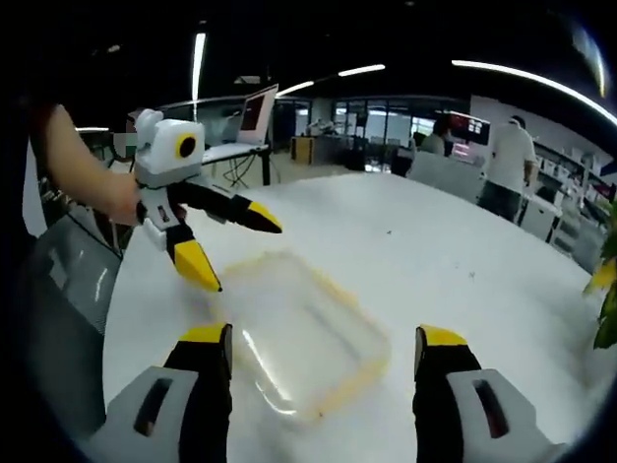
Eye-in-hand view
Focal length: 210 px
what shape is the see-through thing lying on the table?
It's roughly rectangular with rounded corners.
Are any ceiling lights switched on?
Yes, several strip lights are lit overhead.
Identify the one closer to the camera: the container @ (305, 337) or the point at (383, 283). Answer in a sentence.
Of the two, the container @ (305, 337) and the point at (383, 283), the one nearest the camera is the container @ (305, 337).
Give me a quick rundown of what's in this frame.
A wide fisheye view looks over a white table with a shallow, clear tray-like item on it that has yellowish edges. Gripper jaws with yellow tips come in from the bottom, and someone's arm is at the left next to another white and black gripper with yellow tips. Behind the table is an office or lab space with a laptop or screen, desks, people and strip lights on a dark ceiling.
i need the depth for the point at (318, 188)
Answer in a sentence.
The point at (318, 188) lies at roughly 73.8cm from the camera.
